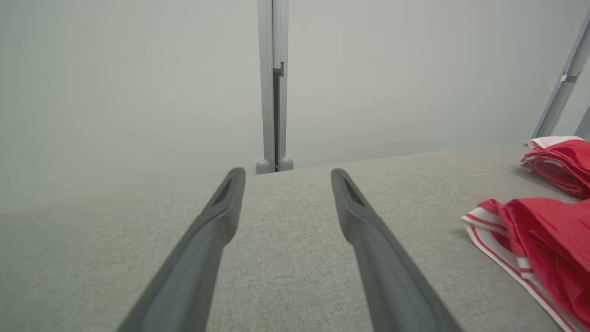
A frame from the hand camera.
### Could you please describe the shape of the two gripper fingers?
Long and tapered, with rounded tips

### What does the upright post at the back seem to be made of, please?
The upright post seems to be made of metal.

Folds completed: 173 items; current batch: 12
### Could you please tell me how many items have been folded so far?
So far, 173 items have been folded.

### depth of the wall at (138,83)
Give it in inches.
19 inches.

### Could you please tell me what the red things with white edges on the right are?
They look like folded pieces of cloth, possibly garments.

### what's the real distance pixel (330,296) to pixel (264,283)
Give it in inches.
2 inches.

